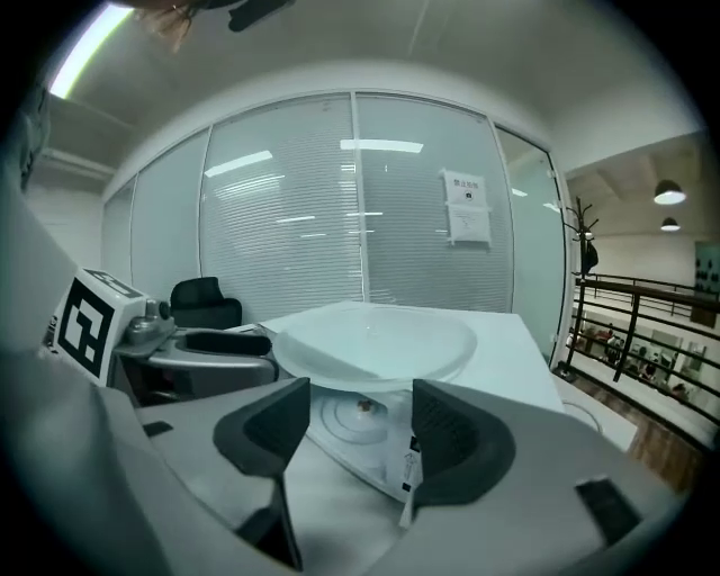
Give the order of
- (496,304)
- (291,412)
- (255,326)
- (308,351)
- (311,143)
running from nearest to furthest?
(291,412) < (308,351) < (255,326) < (311,143) < (496,304)

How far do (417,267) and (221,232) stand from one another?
4.016 feet

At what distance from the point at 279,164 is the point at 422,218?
90.9 cm

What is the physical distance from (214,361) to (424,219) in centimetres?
104.7

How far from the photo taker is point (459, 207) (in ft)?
2.876

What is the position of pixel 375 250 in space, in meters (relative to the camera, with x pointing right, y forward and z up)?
(0.084, 0.915, 0.250)

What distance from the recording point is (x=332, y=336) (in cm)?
24.4

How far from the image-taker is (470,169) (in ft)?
2.762

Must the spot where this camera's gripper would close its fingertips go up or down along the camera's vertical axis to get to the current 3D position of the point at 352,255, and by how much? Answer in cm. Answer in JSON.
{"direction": "up", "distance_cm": 26.9}

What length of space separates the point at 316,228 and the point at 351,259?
0.257 m

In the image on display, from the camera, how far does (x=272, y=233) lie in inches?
34.34

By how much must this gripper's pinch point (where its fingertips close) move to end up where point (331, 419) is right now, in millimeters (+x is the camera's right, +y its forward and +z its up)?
(-55, 212, -214)

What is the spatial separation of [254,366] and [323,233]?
87.9 centimetres

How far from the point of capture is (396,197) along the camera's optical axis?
0.873m

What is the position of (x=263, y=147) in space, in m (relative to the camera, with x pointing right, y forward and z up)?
(-0.608, 0.787, 0.936)

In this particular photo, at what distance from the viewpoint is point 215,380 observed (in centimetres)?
9.2

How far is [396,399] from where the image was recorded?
12.1 cm

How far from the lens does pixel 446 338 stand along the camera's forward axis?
208 mm

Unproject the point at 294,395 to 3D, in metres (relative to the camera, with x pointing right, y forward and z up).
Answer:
(-0.034, 0.077, -0.051)

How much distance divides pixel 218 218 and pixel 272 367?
4.017 ft

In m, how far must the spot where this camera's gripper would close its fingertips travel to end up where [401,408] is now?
0.058

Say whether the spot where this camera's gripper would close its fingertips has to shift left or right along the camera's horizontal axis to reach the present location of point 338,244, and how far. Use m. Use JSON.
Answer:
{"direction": "left", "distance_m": 0.112}

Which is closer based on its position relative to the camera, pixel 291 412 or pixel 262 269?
pixel 291 412

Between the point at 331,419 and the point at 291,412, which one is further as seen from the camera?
the point at 331,419

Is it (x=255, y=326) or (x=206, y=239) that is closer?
(x=255, y=326)

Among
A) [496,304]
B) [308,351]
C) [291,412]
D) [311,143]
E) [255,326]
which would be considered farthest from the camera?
[496,304]

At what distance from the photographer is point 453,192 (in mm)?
863
